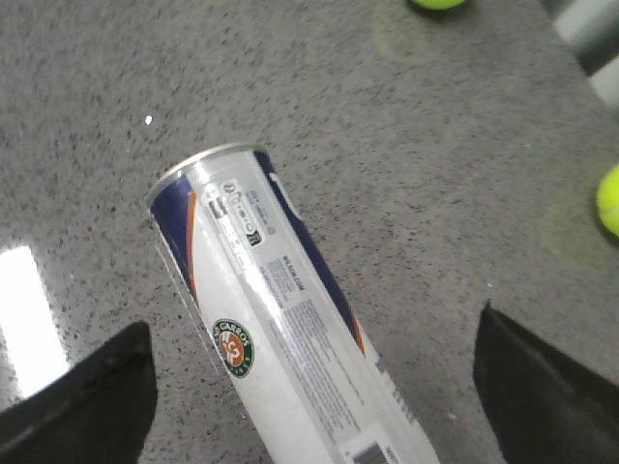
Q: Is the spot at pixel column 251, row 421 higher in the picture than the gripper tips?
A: No.
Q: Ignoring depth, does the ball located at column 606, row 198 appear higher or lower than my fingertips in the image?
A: In the image, the ball located at column 606, row 198 appears higher than the fingertips.
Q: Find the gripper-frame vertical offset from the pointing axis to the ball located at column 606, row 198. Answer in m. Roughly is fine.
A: You'd move 0.04 m down.
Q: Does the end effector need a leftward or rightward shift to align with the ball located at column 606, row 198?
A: right
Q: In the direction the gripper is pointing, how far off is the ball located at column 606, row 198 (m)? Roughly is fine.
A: Looks like 0.23 m.
